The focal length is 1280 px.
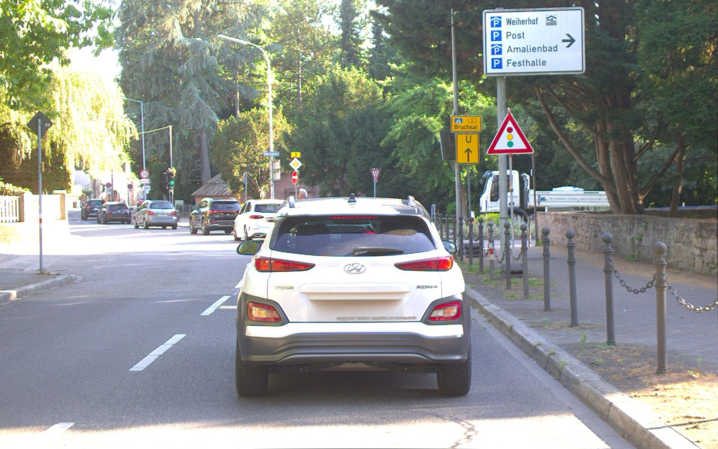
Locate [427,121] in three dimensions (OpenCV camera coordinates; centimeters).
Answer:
(372, -511, 6669)

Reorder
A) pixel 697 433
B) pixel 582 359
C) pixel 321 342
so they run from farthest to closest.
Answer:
pixel 582 359 > pixel 321 342 > pixel 697 433

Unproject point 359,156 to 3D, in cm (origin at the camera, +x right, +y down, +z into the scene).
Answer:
(14, -346, 6993)

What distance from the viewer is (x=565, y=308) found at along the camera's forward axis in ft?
54.8

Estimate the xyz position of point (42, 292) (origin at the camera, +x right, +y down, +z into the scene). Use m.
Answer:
(-5.66, 1.30, 23.08)

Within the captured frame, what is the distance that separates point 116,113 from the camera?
45.5 meters

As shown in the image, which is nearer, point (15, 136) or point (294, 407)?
point (294, 407)

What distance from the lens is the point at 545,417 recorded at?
910 cm

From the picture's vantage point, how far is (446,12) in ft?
109

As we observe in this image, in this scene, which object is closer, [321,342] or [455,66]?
[321,342]

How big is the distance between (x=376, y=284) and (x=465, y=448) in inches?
63.6

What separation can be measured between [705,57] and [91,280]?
12.9 metres

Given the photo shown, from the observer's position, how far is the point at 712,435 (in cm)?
789

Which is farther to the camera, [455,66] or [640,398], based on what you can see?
[455,66]

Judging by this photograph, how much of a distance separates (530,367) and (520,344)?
1904mm

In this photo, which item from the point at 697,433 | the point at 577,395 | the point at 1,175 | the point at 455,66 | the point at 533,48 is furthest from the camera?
the point at 1,175

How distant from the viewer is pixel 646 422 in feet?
27.5

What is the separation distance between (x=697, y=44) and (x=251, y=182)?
187ft

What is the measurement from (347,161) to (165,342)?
55.6m

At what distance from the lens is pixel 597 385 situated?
1000 cm

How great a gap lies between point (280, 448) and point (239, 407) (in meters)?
1.63

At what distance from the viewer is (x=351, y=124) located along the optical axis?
7053cm

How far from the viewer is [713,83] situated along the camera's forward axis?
2266 cm
